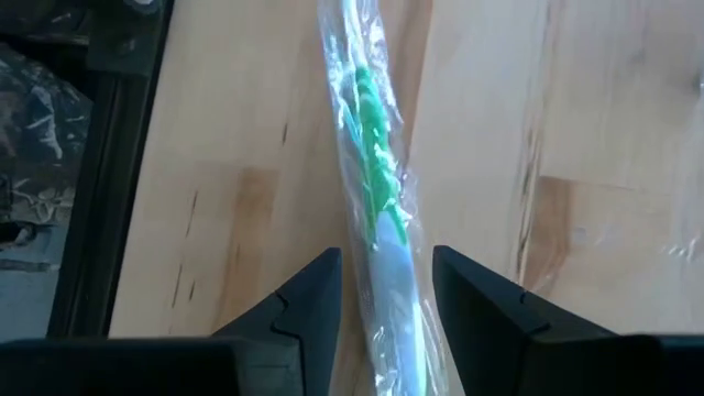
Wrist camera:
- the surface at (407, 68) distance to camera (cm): 12
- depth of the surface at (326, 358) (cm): 8
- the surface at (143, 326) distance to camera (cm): 12
